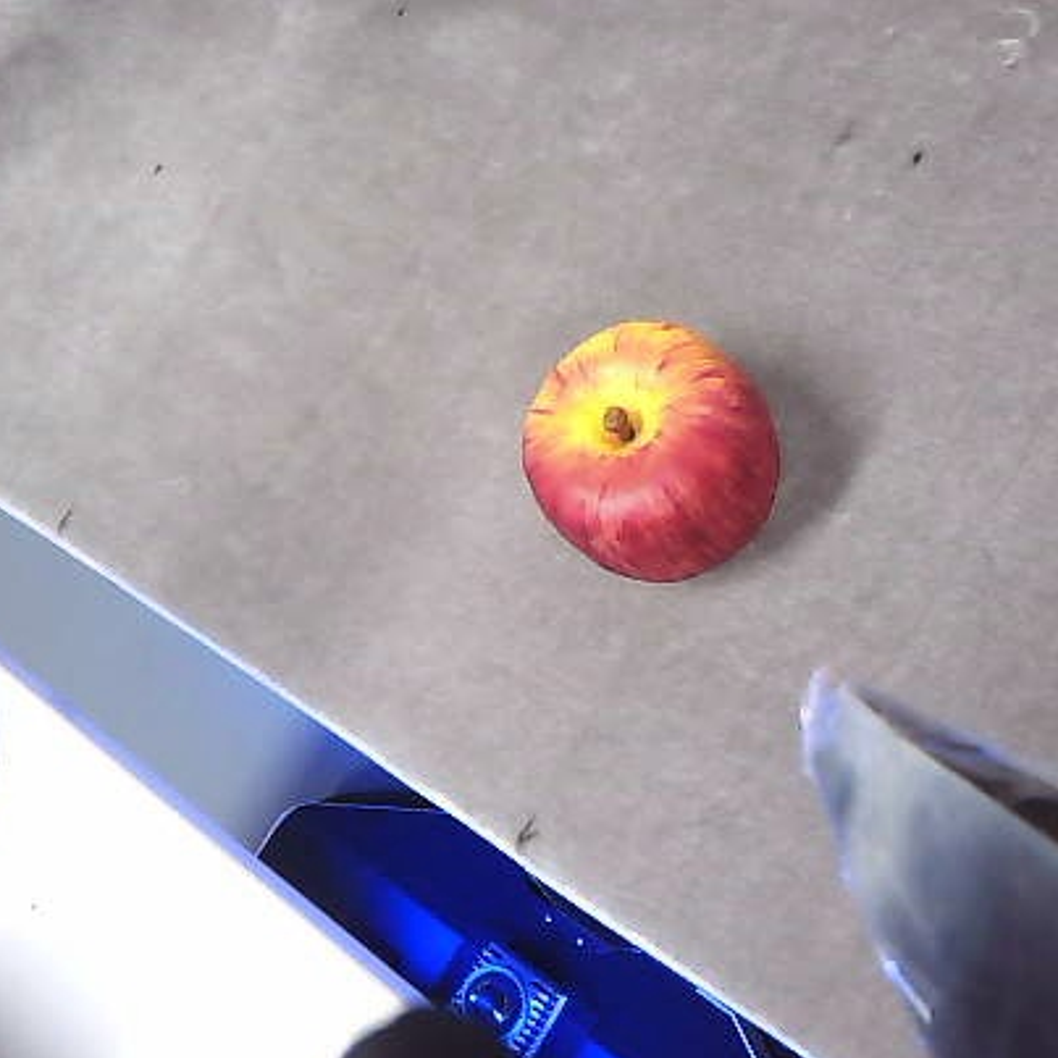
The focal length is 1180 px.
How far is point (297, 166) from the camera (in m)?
0.479
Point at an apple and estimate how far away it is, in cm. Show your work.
Pixel: (647, 426)
Endpoints: (561, 360), (744, 544)
Size in the image = sqrt((744 - 561)**2 + (544 - 360)**2) = 260 px
Actual size ~ 7.2 cm
Depth = focal length * actual size / size in the image = 1180 * 7.2 / 260 = 32.7 cm
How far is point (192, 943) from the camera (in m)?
0.379
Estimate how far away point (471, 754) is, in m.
0.369
